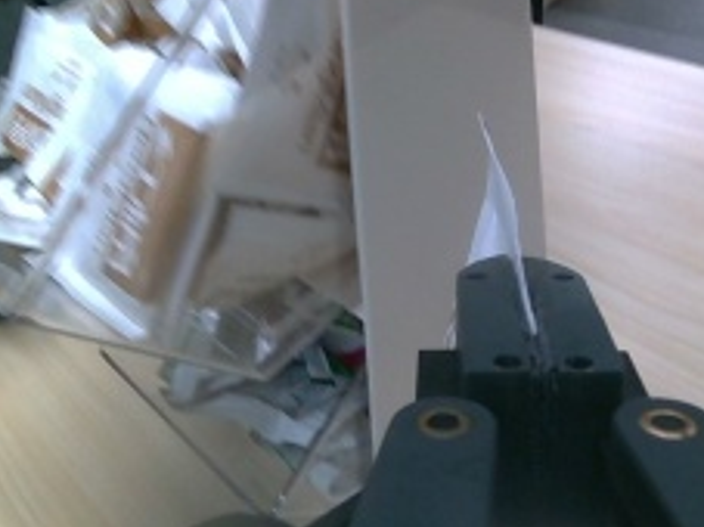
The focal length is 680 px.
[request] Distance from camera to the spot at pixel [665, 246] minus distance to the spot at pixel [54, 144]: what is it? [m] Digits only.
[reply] 0.160
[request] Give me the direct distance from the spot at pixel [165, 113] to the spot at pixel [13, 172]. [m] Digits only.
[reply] 0.087
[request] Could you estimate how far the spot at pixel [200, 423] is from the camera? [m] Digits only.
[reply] 0.379
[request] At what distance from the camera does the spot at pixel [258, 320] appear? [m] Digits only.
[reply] 0.205
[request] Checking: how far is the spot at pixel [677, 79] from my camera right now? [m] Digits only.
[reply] 0.482
